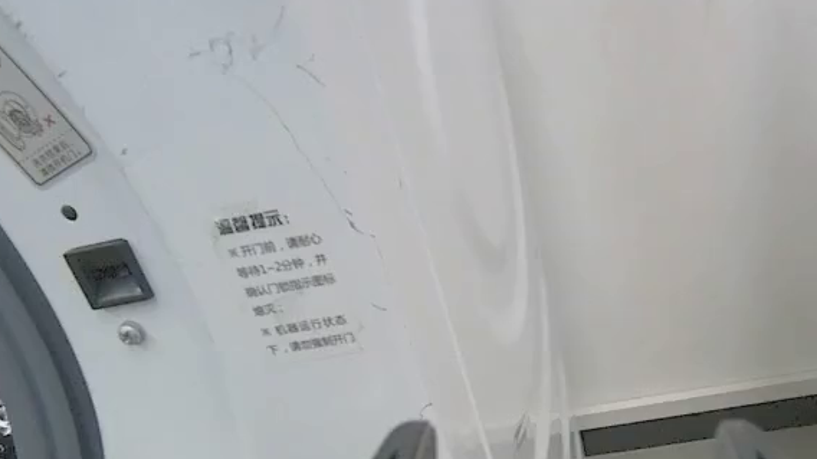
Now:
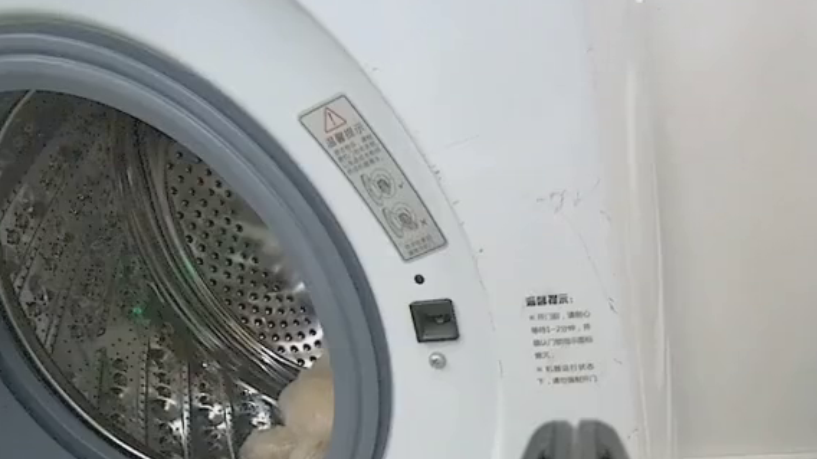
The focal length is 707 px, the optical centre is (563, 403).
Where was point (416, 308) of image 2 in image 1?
[76, 258]
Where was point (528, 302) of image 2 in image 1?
[222, 230]
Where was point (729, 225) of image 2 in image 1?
[600, 134]
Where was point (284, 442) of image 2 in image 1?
hidden
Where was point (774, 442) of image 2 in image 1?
[677, 379]
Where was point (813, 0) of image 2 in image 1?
out of view
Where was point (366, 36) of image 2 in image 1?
out of view
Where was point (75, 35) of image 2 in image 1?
out of view
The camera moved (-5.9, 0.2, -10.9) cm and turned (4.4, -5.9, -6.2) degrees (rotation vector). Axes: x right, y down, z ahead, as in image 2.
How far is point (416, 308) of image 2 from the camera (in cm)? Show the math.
In image 1: (76, 258)
Lens distortion: small
Without the rotation = (76, 258) rotated by (-4.4, 5.9, 6.2) degrees = (196, 277)
Parallax in x = 196 - 416 = -220 px
Pixels from centre = 196 - 563 = -367 px
Depth = (focal length * move right - pixels from centre * move ahead) / parallax = (707 * (-5.9) - (-367) * (-10.9)) / (-220) = (-4171.3 - 4000.3) / (-220) = -8171.6 / (-220) = 37.1 cm
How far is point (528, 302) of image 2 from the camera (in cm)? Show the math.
In image 1: (222, 230)
Lens distortion: small
Without the rotation = (222, 230) rotated by (-4.4, 5.9, 6.2) degrees = (329, 263)
Parallax in x = 329 - 528 = -199 px
Pixels from centre = 329 - 563 = -234 px
Depth = (focal length * move right - pixels from centre * move ahead) / parallax = (707 * (-5.9) - (-234) * (-10.9)) / (-199) = (-4171.3 - 2550.6) / (-199) = -6721.9 / (-199) = 33.8 cm
